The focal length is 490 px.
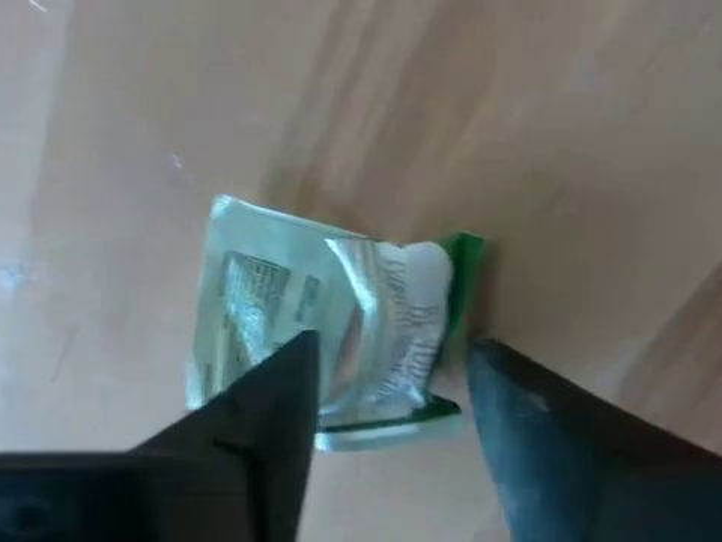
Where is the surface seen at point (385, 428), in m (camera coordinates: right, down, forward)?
(0.005, 0.034, 0.105)

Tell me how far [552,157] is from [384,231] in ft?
0.116

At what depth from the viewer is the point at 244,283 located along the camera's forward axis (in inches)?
4.26

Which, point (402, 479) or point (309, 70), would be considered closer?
point (309, 70)

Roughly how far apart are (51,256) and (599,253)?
12.2 cm

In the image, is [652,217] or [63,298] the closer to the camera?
[652,217]

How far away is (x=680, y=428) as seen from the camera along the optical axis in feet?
0.362

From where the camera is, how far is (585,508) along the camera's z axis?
0.064m

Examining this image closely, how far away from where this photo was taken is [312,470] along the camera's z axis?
129 mm

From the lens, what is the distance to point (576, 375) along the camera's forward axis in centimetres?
10.8

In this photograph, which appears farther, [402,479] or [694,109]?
[402,479]

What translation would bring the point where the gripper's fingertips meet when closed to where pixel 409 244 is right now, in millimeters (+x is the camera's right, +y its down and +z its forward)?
(1, -25, -10)

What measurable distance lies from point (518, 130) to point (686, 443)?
58mm

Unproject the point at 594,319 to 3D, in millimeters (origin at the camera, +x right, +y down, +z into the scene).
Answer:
(49, 10, 103)

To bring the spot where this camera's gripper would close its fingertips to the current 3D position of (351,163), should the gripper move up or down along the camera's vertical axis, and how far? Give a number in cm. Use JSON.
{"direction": "up", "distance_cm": 4.1}

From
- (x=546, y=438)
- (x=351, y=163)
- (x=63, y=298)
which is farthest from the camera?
(x=63, y=298)

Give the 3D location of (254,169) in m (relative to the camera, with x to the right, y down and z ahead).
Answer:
(-0.022, -0.021, 0.100)

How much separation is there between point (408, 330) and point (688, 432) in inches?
2.80

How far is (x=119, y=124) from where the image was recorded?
0.328 feet

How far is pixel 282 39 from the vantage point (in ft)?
0.296

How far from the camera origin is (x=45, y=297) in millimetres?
119

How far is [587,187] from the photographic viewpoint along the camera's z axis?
93 millimetres

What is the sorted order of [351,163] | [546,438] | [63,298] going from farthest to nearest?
[63,298]
[351,163]
[546,438]

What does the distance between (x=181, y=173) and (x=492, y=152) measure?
64 millimetres

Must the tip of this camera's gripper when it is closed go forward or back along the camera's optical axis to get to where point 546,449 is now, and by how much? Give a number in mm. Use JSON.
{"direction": "back", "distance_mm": 35}

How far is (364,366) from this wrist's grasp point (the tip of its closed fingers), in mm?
15

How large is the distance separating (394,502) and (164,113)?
0.110 meters
